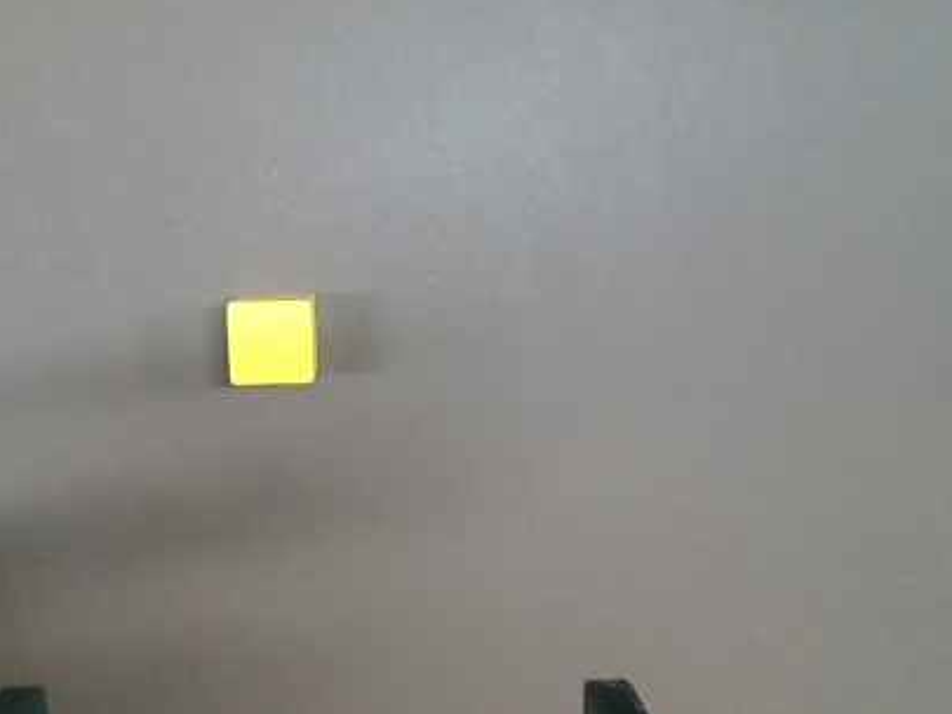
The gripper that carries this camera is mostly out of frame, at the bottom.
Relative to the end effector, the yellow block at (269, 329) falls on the left.
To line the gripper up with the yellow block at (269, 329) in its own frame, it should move 4.9cm to the left and 3.8cm up.
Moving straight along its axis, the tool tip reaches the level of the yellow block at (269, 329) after 38.1cm.
